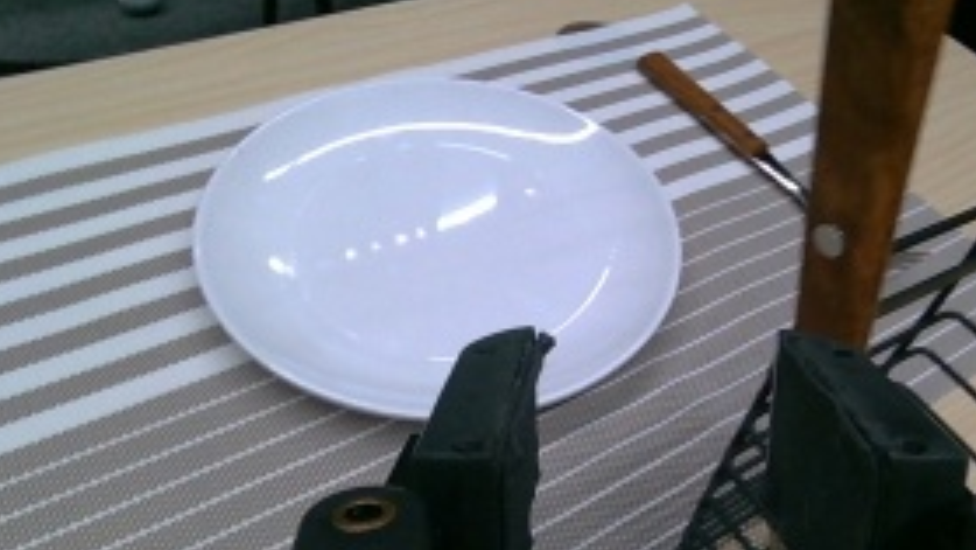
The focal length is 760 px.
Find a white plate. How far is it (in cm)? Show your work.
Location: (432, 211)
Edge pixels: (194, 250), (676, 250)
Apparent size = 676 - 194 = 482 px
Real size ~ 19.6 cm
Depth = focal length * real size / apparent size = 760 * 19.6 / 482 = 30.9 cm
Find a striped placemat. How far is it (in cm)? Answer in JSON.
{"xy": [117, 460], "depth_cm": 25.5}
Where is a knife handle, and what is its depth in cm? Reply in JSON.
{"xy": [662, 71], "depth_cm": 43.0}
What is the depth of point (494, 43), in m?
0.44
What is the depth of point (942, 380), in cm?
33.1
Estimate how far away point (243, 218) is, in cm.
31.3
